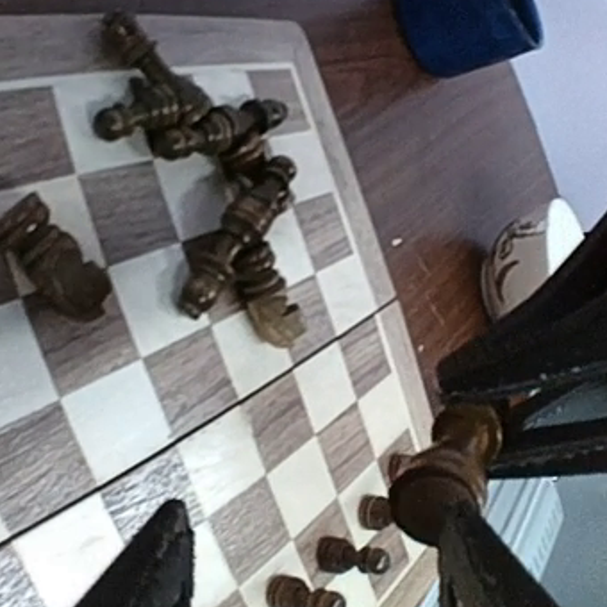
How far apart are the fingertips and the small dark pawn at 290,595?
About 12 cm
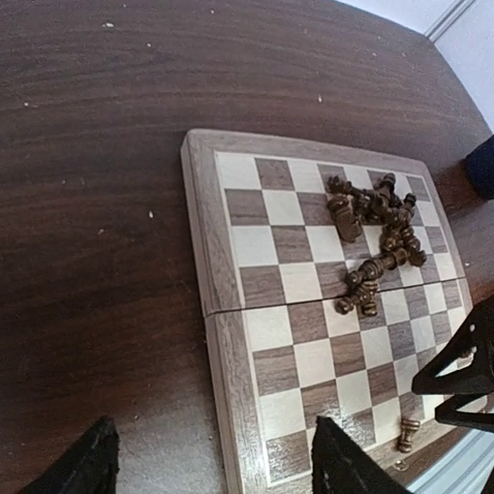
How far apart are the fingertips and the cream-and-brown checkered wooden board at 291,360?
About 14 cm
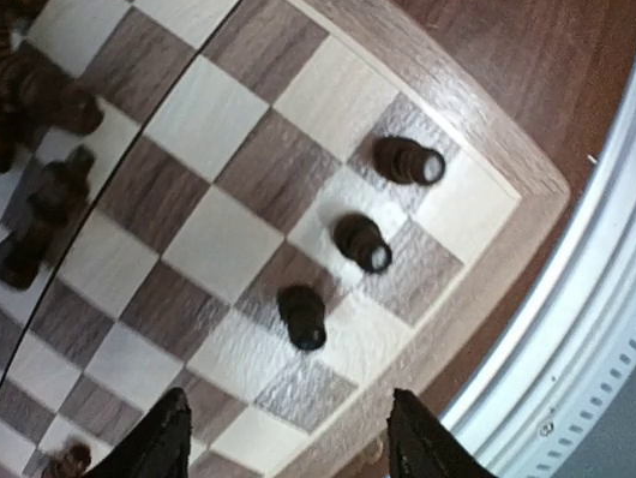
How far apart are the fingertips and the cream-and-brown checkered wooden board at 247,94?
About 9 cm
